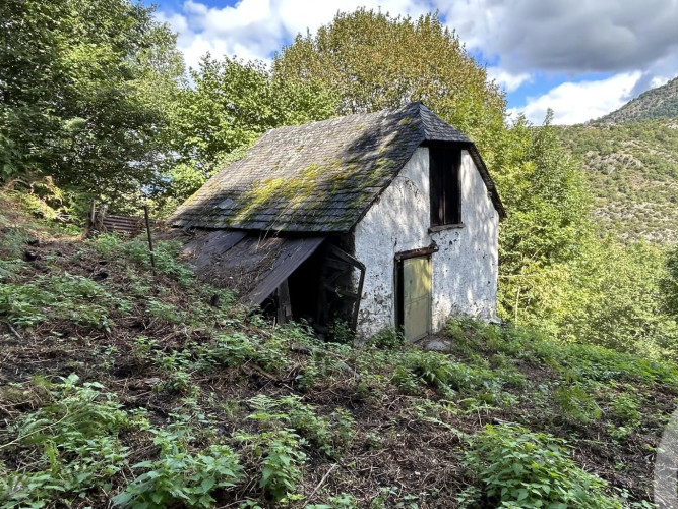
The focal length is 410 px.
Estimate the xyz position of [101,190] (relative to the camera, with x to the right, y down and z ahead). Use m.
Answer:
(-7.34, -1.99, 13.49)

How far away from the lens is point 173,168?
51.6ft

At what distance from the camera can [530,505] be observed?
2184mm

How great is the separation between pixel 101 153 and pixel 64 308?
33.1 ft

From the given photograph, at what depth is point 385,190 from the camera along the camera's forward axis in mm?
8045

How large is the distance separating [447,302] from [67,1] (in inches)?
522

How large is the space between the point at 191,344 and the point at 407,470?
2.51 meters

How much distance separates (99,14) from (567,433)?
16676 millimetres

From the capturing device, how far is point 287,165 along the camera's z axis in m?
10.5

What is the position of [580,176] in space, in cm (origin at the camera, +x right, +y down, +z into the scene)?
(1190, -382, 1886)

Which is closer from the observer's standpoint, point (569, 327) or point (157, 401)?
point (157, 401)

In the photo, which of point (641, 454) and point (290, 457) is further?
point (641, 454)

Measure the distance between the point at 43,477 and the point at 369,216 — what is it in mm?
6324

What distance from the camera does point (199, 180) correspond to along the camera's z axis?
52.1 ft

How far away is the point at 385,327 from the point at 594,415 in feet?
14.6

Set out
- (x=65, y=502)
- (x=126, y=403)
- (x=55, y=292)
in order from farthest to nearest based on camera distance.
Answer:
(x=55, y=292) > (x=126, y=403) > (x=65, y=502)

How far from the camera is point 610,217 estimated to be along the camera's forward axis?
44.1m

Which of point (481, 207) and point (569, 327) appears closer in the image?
point (481, 207)

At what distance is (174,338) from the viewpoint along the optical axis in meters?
4.44

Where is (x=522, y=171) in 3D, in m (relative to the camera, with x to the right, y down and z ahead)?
(7.99, -3.58, 16.84)

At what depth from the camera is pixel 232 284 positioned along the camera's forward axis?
23.0ft

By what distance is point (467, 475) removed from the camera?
2799mm

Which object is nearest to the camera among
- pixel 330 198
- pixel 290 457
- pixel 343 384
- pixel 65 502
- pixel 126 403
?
pixel 65 502
